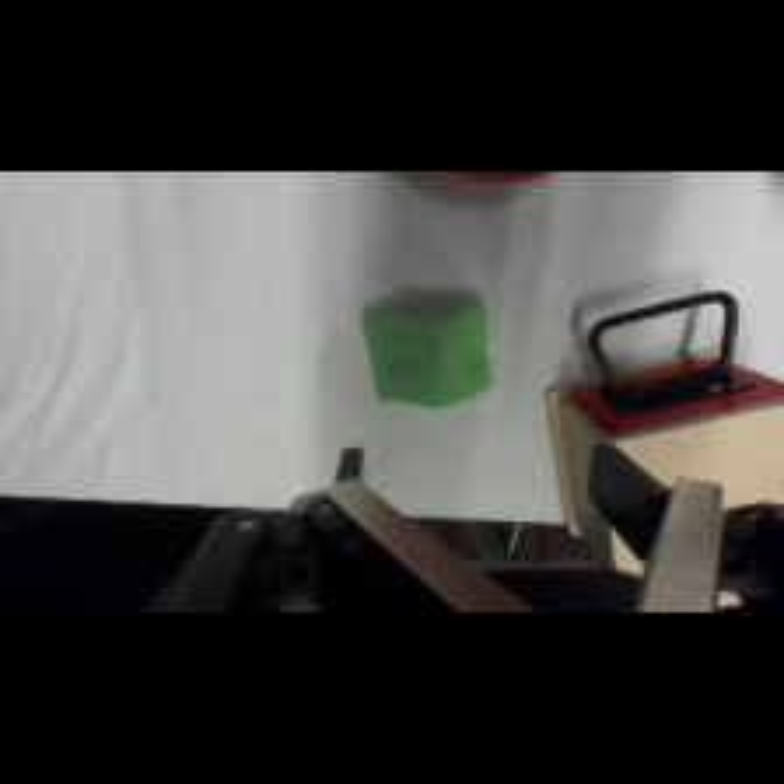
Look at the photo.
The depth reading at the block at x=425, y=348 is 12.5 inches.
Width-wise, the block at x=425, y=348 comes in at 3.7 inches.
